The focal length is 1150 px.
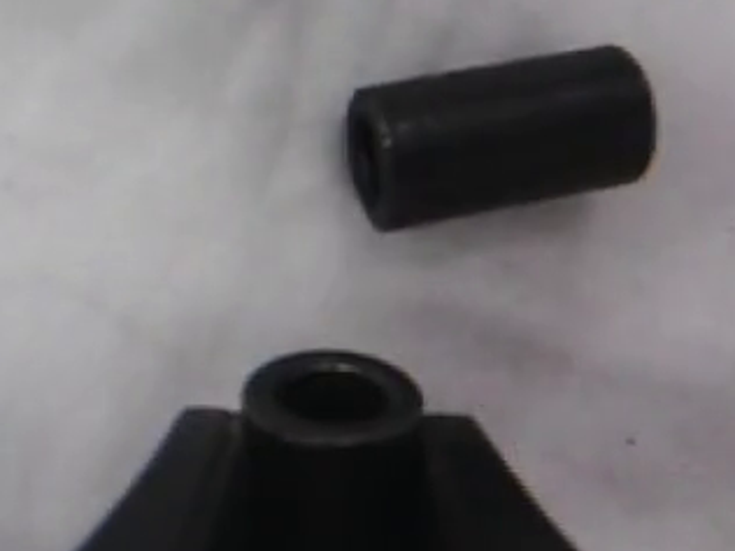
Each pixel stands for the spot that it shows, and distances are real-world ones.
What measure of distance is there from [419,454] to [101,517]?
2.11 inches

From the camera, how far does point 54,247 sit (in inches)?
5.28

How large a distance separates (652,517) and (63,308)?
85 millimetres

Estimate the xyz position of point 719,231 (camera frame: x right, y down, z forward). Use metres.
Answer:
(0.047, -0.006, 0.156)

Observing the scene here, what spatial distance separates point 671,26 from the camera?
5.82 inches

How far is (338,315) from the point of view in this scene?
14.5cm

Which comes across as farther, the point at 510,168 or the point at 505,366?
the point at 505,366

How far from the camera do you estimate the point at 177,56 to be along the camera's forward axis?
0.435 ft

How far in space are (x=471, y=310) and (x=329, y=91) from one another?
34 millimetres

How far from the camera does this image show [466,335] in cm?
15.0

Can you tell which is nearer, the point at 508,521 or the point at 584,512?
the point at 508,521

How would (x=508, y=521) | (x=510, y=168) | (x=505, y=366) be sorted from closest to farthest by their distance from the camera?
(x=508, y=521) → (x=510, y=168) → (x=505, y=366)

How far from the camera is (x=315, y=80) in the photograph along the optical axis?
13.8 cm

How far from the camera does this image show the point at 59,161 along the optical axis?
0.132m

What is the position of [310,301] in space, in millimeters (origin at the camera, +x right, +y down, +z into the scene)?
(-7, 3, 144)

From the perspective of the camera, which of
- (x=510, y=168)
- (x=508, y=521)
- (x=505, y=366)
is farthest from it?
(x=505, y=366)

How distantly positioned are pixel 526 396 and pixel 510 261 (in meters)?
0.019

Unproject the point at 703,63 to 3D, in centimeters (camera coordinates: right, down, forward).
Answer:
(4.4, -2.8, 15.0)

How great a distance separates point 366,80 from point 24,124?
0.041m

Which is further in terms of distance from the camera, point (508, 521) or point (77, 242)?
point (77, 242)

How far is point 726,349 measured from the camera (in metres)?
0.161

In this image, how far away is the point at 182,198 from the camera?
137mm
